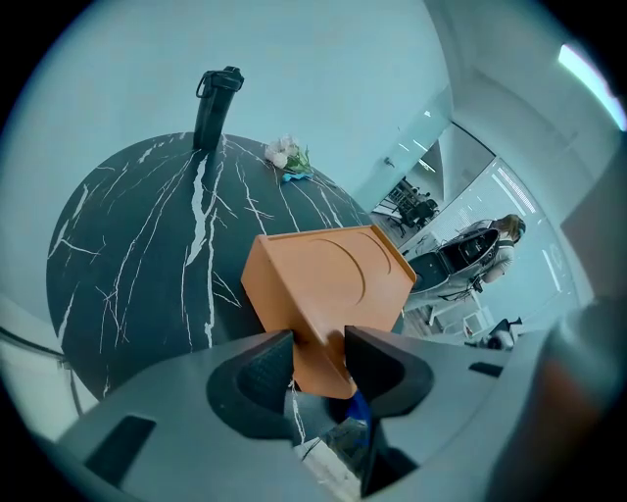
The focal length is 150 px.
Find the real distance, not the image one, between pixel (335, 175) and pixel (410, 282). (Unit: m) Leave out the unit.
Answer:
1.591
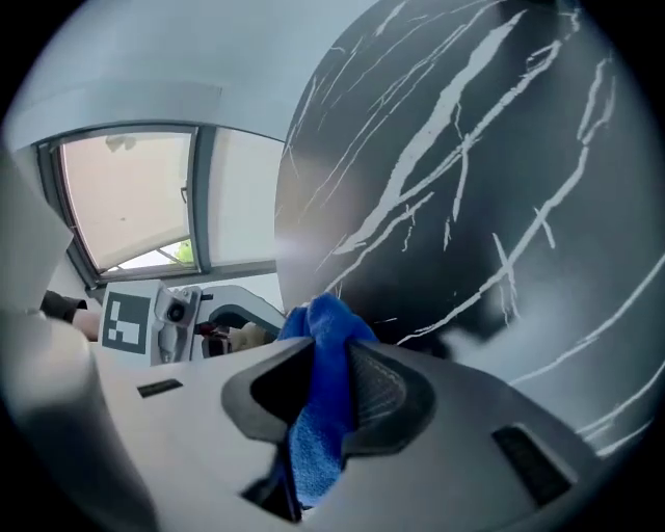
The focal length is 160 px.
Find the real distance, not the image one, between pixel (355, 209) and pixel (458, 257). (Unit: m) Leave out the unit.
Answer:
0.094
